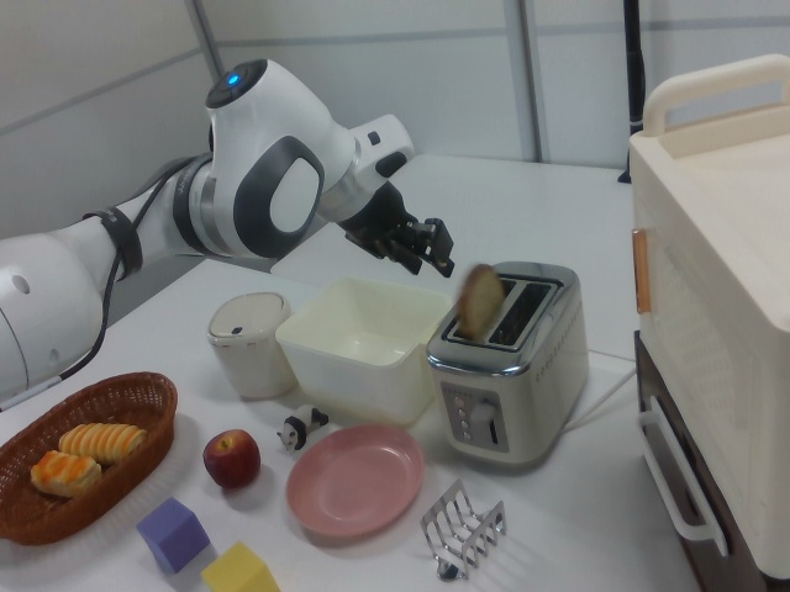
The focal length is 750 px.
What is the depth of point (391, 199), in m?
0.81
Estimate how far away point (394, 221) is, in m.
0.82
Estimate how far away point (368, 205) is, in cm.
79.6
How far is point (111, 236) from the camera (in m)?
0.68
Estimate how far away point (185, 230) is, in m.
0.71
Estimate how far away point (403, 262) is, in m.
0.93
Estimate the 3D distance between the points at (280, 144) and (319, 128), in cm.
5.0
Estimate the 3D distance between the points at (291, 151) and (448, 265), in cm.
28.6
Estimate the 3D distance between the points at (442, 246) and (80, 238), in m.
0.38
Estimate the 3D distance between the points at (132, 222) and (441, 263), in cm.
35.8
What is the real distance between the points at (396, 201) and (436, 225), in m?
0.05
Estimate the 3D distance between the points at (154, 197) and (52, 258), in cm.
20.2
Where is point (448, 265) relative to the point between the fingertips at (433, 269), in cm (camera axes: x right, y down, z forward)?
1.6, -0.3, -3.8
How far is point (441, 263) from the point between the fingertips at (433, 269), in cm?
4.6
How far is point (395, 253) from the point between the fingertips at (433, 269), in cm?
5.4
